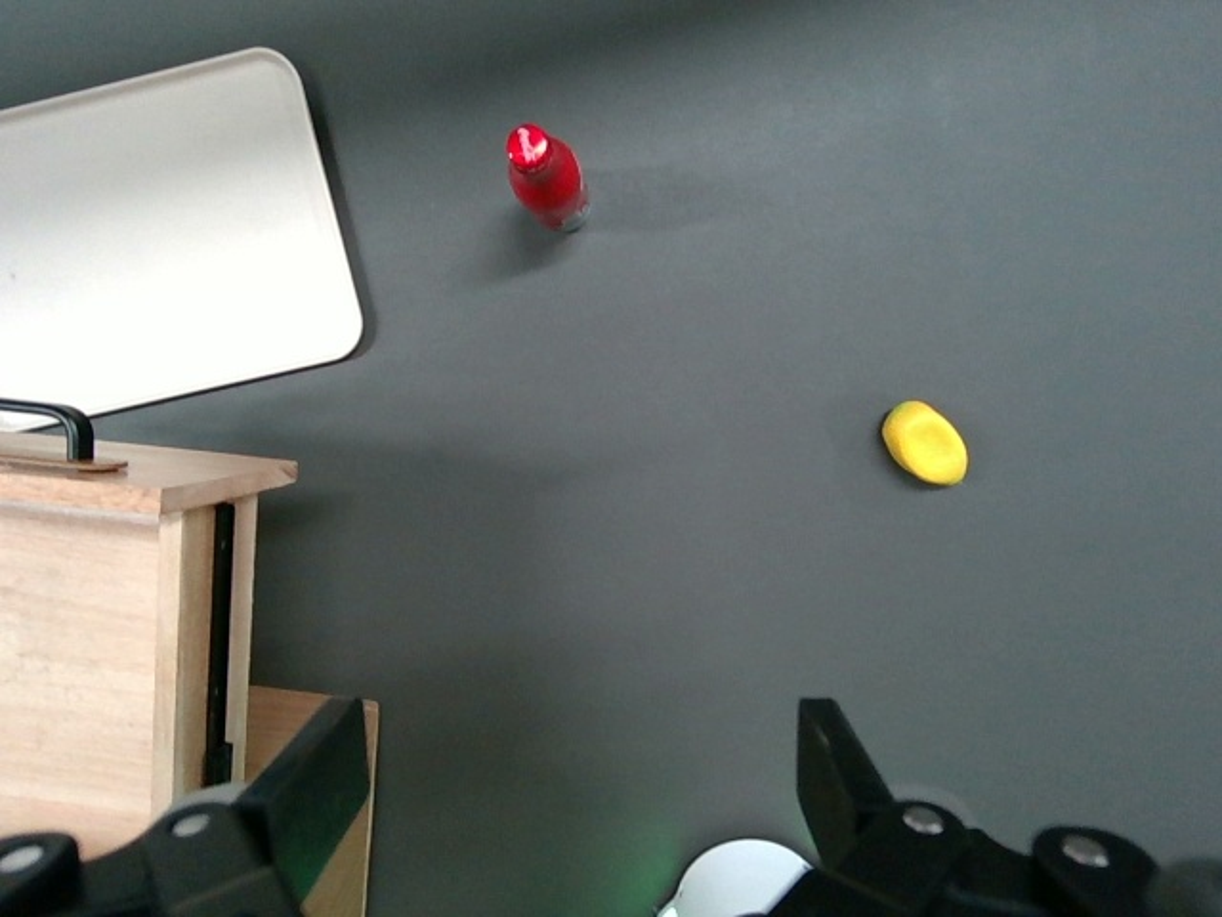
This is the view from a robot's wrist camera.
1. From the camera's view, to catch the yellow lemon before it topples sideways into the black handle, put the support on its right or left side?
left
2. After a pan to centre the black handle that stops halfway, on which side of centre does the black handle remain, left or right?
left
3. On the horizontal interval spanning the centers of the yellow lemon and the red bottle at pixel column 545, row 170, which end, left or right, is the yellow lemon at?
right
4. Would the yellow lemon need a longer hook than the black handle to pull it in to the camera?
yes
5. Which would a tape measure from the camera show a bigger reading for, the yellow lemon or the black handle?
the yellow lemon
